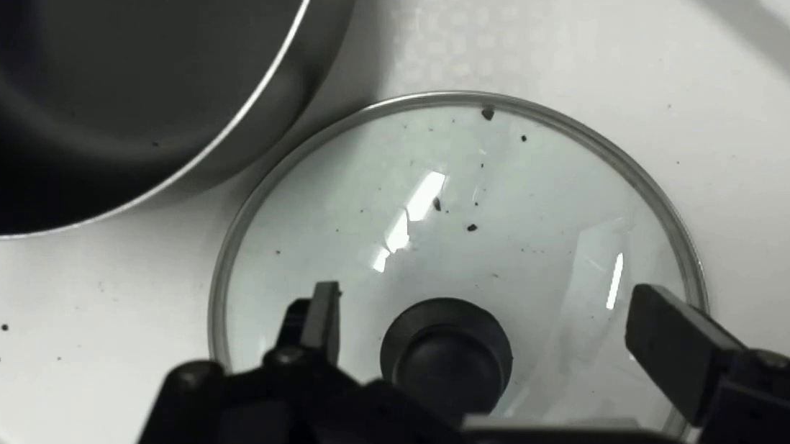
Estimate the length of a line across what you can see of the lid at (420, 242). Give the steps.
Physical size ≈ 23.7 cm
Opposite edges: (241, 211), (705, 292)
Size in pixels = √((705 - 241)² + (292 - 211)²) = 471 px
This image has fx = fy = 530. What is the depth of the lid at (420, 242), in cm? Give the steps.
Depth = focal length · physical size / size in pixels = 530 · 23.7 / 471 = 26.7 cm
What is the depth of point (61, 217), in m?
0.216
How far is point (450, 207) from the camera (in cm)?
27.1
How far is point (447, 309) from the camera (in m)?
0.257
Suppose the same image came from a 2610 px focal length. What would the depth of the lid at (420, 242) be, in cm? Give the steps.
Depth = focal length · physical size / size in pixels = 2610 · 23.7 / 471 = 131.3 cm
